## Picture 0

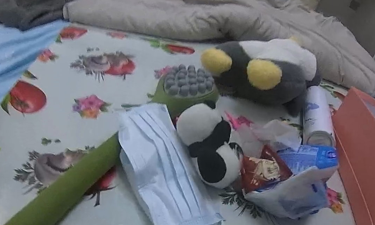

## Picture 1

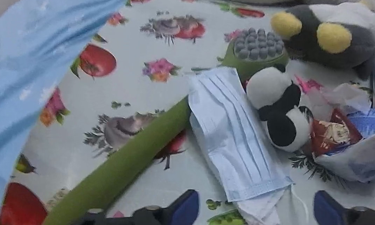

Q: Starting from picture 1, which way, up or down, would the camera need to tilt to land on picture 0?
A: up
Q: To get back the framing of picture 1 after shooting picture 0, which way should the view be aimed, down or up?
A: down
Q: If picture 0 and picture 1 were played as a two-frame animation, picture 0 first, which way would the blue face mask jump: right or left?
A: right
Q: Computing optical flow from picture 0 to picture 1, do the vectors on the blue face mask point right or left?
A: right
